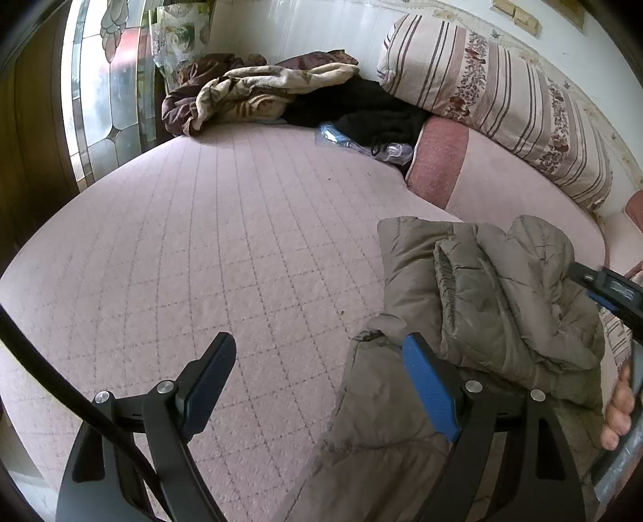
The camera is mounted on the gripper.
By my estimate, the point at (x=425, y=74) is 40.4 cm from the camera.
Out of the point at (x=281, y=84) and the point at (x=217, y=243), closest to the camera is the point at (x=217, y=243).
Along the camera's viewing axis, the point at (x=144, y=288) is 20.4 cm out.
Checking the point at (x=493, y=334) against the point at (x=158, y=88), the farther from the camera turns out to be the point at (x=158, y=88).
The distance from the camera to the point at (x=213, y=125) is 49.9 cm.
The Euclidean distance from the point at (x=217, y=243) to the point at (x=281, y=84) measures 45.6 cm.
